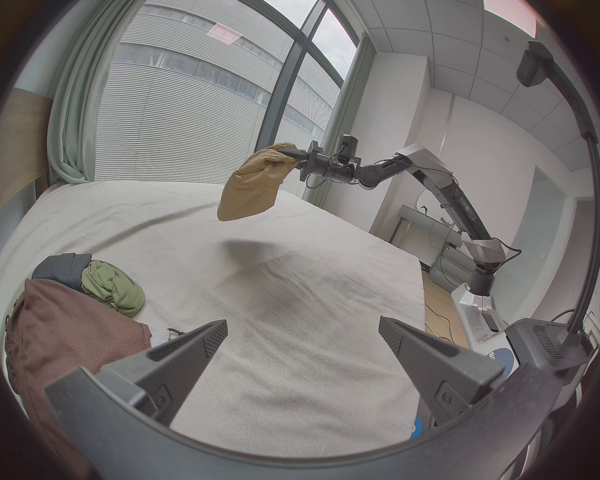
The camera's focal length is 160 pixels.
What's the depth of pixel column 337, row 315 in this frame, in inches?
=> approx. 13.5 in
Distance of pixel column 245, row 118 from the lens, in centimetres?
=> approx. 114.1 cm
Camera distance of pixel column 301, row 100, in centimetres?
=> approx. 132.6 cm
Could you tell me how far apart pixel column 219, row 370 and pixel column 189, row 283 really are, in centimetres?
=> approx. 18.2 cm
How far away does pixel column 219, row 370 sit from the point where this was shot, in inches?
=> approx. 6.7 in
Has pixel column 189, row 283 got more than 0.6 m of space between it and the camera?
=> no
